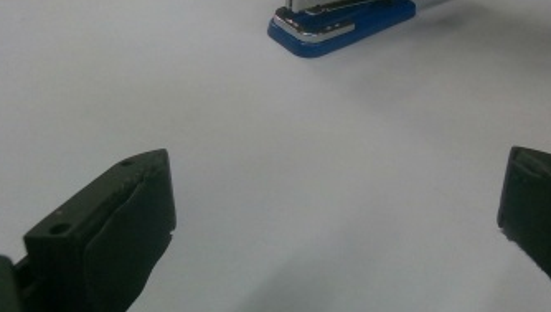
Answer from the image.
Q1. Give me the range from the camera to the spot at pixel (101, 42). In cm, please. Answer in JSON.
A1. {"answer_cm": 27.4}

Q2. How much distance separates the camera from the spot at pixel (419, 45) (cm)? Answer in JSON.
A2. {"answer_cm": 27.8}

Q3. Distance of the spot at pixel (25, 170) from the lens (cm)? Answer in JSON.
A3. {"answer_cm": 18.8}

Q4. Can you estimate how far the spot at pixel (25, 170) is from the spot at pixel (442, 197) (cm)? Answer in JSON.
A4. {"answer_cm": 21.0}

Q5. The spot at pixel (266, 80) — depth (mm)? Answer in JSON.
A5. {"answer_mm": 243}

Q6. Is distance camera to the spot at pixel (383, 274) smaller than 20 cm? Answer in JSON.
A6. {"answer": true}

